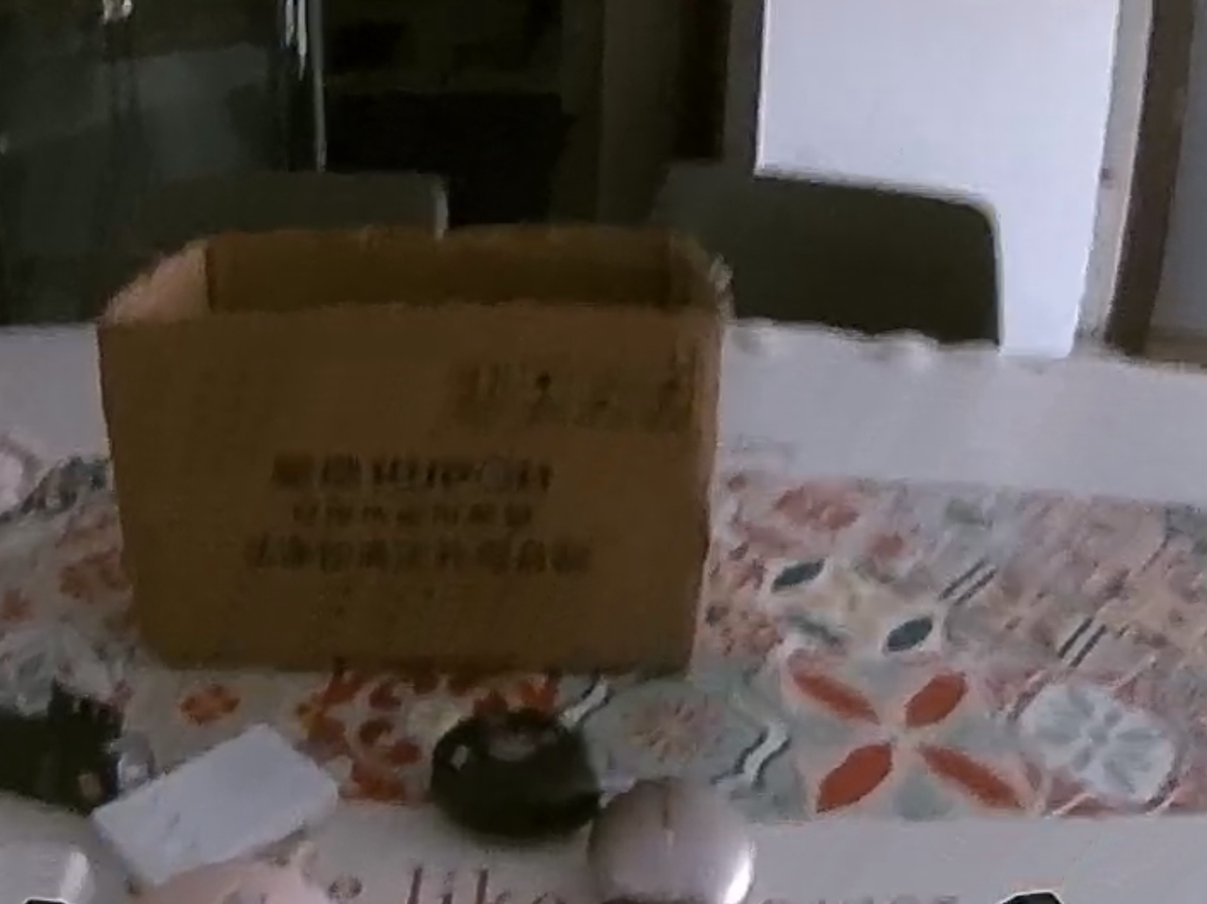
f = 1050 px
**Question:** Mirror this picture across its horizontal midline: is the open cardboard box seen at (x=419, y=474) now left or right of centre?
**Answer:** left

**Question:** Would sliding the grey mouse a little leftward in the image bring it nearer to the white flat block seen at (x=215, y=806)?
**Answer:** yes

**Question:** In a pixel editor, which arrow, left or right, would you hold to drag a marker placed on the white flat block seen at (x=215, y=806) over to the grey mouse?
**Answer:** right

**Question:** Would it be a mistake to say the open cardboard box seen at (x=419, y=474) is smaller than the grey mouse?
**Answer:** yes

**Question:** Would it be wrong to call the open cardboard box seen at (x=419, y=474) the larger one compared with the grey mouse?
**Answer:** no

